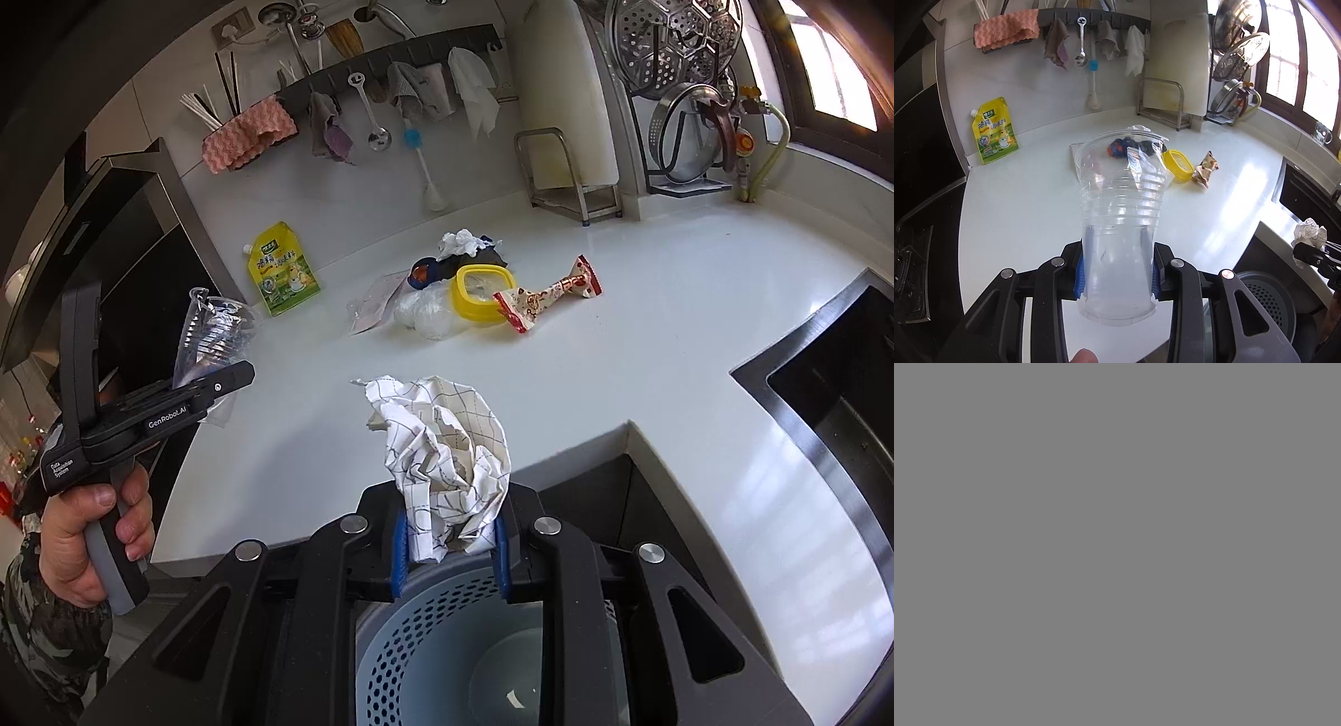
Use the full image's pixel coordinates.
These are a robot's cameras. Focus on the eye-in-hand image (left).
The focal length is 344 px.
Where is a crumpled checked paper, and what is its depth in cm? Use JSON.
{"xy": [447, 441], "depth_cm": 9.8}
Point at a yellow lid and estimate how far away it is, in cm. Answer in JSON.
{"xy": [482, 294], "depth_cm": 33.8}
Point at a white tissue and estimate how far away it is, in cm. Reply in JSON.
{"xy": [461, 243], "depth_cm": 40.2}
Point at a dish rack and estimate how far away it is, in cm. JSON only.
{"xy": [662, 173], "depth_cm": 37.4}
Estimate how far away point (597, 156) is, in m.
0.37
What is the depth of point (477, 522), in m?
0.08
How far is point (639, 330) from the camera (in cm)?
26.5
